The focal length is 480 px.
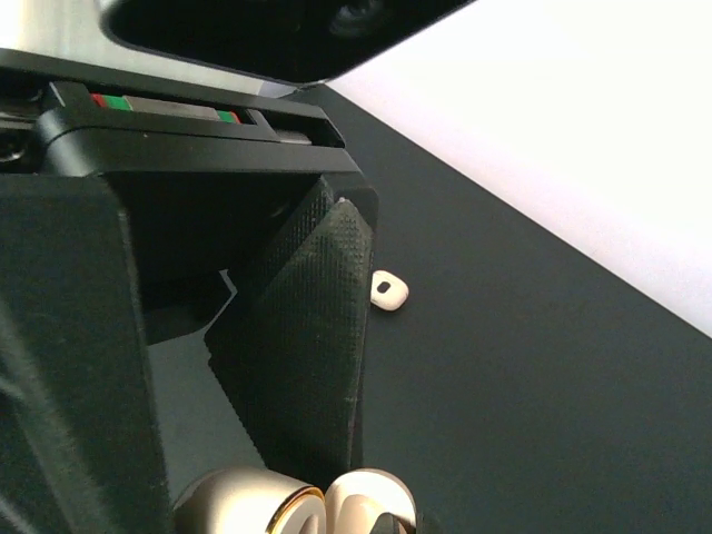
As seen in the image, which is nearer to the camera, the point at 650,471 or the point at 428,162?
the point at 650,471

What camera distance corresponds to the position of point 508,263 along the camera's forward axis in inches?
26.11

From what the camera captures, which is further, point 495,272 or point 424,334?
point 495,272

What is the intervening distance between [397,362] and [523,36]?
451 mm

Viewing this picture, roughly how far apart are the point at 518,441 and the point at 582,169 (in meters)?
0.38

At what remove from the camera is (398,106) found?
33.29 inches

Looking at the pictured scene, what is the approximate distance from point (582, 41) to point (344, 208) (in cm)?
59.9

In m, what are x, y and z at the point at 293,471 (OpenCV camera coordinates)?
(-0.014, 0.047, 0.112)

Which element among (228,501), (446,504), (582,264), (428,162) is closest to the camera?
(228,501)

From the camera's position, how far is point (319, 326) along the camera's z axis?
104 mm

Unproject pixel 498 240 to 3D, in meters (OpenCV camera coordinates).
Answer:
(0.210, -0.038, 0.692)

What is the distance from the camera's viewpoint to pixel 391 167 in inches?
30.89

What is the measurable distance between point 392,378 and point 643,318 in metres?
0.36

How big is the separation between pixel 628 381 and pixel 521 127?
1.231 feet

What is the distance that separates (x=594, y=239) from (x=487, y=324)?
0.779 ft

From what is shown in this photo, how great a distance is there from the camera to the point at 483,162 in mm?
766

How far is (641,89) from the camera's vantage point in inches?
21.18

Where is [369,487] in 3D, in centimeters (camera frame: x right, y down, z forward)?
(0.3, 4.8, 10.5)

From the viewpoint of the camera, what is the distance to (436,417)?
50.0cm

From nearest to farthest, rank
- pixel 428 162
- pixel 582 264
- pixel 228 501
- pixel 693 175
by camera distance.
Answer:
1. pixel 228 501
2. pixel 693 175
3. pixel 582 264
4. pixel 428 162

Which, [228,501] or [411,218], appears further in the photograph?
[411,218]

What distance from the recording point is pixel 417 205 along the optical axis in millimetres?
727

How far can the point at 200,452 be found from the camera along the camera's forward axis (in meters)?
0.46
